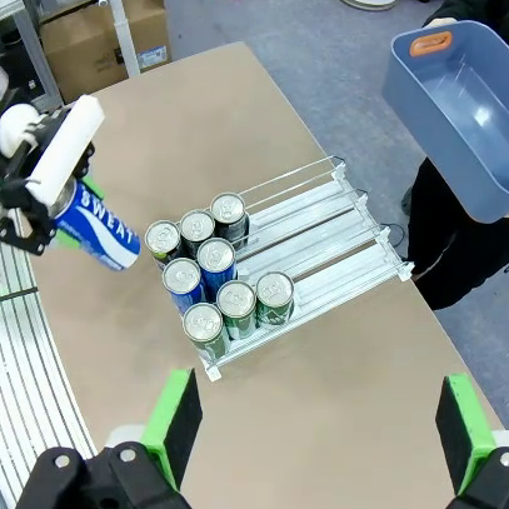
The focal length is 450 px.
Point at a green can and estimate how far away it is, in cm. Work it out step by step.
Location: (274, 289)
Opposite edges: (257, 299), (293, 299)
Size in the image = 293 - 257 = 36 px
Actual size: about 4.7 cm
Distance = focal length * actual size / size in the image = 450 * 4.7 / 36 = 58.8 cm
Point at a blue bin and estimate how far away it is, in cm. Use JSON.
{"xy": [484, 120], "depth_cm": 64.3}
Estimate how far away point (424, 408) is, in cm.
68.0
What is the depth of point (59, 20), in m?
1.675
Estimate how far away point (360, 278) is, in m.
0.758
